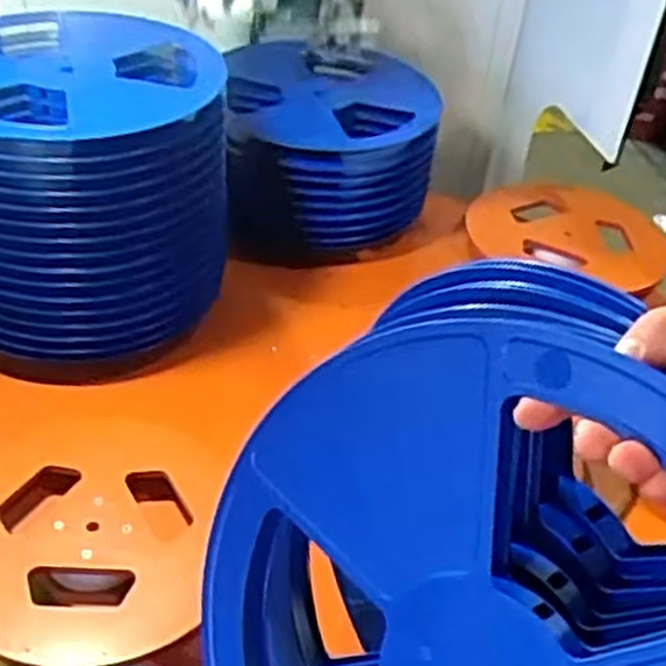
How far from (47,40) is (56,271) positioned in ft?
0.94

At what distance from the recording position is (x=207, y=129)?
90.6 cm

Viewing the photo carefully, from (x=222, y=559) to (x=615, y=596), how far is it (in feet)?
0.65

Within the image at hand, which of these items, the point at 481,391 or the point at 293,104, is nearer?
the point at 481,391

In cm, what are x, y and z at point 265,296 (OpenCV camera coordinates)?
(-8.5, -4.5, 115.6)

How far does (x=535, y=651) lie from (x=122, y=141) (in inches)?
24.37

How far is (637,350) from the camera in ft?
1.19

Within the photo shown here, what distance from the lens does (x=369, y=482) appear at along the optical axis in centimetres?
44.3

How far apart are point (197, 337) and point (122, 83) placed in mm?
294

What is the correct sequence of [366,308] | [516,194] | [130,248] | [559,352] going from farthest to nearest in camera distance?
[516,194] > [366,308] > [130,248] > [559,352]

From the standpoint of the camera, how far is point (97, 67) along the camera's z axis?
3.125ft

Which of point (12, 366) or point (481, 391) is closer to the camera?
point (481, 391)

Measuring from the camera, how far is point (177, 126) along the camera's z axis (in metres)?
0.88

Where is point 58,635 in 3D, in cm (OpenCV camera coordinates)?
(-21.6, 23.8, 71.4)

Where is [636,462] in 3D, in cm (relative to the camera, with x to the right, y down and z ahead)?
(11.3, 4.8, 34.9)

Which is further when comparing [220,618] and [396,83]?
[396,83]

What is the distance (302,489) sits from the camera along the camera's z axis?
455 mm

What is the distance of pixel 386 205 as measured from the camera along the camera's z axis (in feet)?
3.95

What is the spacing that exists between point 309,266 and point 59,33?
16.12 inches

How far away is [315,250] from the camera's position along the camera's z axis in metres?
1.20

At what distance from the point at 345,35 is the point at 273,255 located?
288 mm

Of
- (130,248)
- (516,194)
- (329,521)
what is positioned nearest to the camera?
(329,521)

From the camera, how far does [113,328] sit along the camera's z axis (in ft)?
3.29
